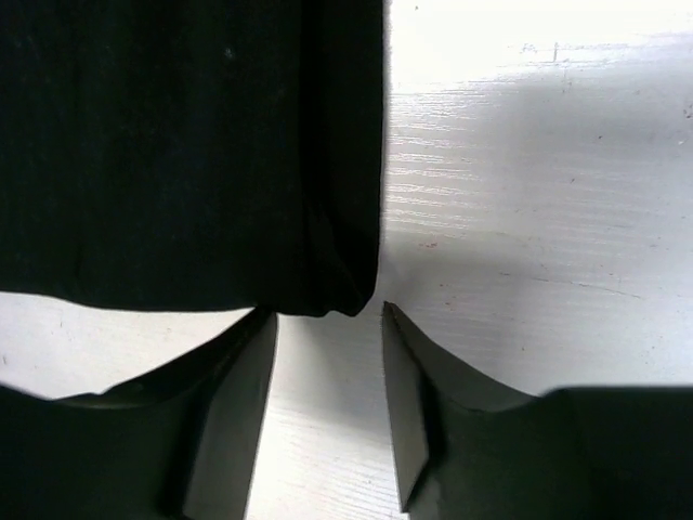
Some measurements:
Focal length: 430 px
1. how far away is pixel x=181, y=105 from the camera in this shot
Somewhere near 14.2 cm.
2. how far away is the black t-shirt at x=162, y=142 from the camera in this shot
Somewhere near 15.0 cm.
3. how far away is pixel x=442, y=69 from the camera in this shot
Somewhere near 11.5 cm.
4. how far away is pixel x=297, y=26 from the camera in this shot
Somewhere near 11.8 cm.
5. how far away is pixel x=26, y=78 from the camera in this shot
Somewhere near 15.7 cm.
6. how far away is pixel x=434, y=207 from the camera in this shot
Somewhere near 13.0 cm.
